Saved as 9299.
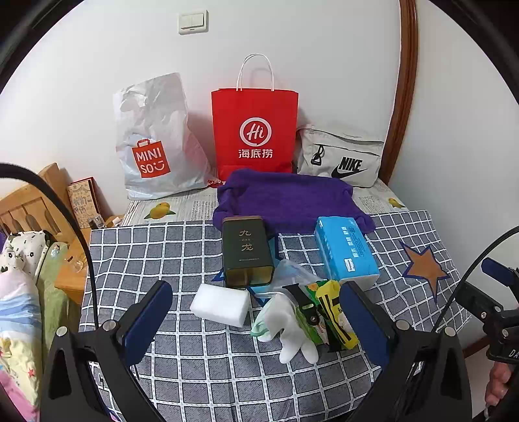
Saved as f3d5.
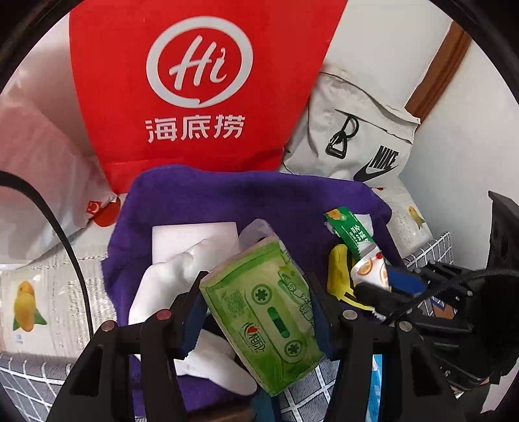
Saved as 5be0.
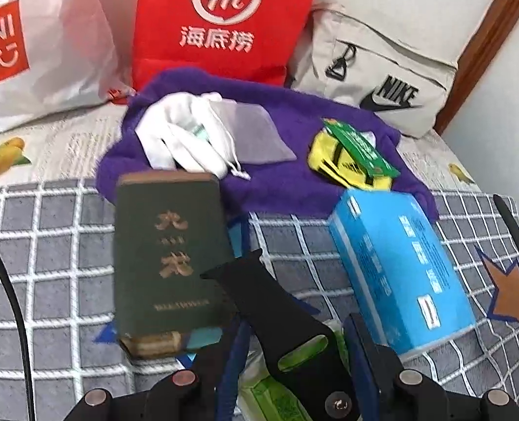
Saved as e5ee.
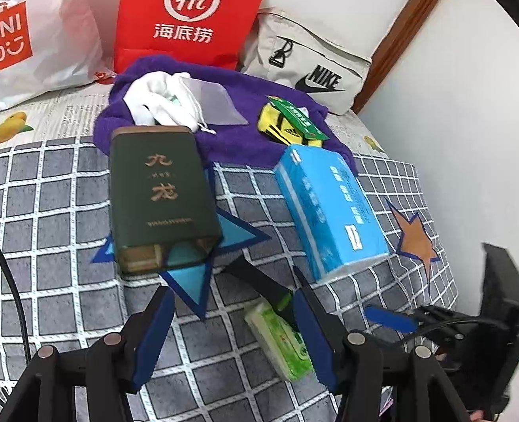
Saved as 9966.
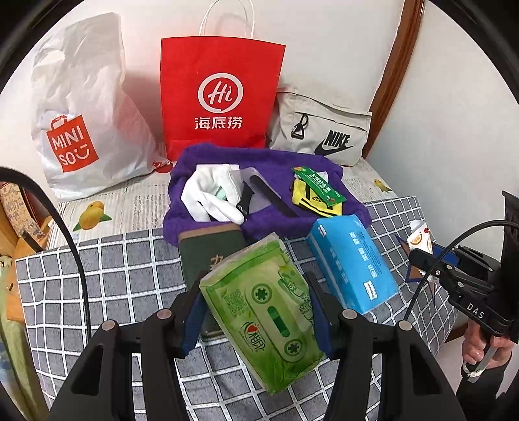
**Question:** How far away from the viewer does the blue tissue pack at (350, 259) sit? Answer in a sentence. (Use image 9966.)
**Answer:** It's about 10 in away.

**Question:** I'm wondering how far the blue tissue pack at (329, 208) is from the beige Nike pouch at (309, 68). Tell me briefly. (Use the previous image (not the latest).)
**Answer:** About 14 in, straight-line.

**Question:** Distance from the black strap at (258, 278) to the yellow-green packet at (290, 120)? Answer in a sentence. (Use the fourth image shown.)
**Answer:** They're about 11 in apart.

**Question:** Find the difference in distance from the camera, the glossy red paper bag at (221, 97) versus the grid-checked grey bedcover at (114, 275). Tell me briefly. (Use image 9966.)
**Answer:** Roughly 4 in.

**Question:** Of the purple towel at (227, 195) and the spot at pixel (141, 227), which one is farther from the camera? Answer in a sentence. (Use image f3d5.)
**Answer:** The farther one is the purple towel at (227, 195).

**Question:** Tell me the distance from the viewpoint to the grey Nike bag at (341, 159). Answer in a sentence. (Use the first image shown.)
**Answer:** The grey Nike bag at (341, 159) sits about 22 in away.

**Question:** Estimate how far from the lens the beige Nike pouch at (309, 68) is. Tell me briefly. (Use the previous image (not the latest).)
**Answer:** 17 in or so.

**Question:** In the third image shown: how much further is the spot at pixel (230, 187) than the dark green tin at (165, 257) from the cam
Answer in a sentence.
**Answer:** It's 3 in deeper.

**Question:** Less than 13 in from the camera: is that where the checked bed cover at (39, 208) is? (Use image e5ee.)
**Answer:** Yes.

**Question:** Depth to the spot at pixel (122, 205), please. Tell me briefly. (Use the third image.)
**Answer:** About 8 in from the camera.

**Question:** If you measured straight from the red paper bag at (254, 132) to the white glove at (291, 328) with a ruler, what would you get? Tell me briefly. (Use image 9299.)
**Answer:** Best guess: 19 in.

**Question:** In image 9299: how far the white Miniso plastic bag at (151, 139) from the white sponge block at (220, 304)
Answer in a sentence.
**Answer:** It comes to 15 in.

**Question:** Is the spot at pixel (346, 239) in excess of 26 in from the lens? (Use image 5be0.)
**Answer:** No.

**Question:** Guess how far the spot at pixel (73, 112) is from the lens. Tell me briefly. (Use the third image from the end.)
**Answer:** Depth: 13 in.

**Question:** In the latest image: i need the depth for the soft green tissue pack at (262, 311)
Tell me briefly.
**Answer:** Depth: 4 in.

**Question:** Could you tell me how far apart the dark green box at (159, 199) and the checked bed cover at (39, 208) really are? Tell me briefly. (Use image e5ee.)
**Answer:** About 6 in apart.

